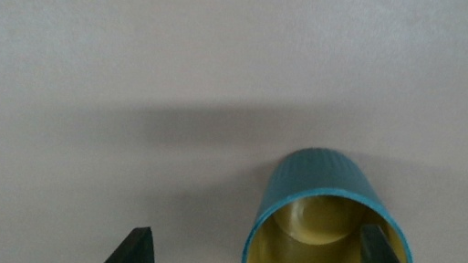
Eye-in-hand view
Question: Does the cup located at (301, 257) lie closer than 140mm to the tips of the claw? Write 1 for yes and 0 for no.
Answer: 1

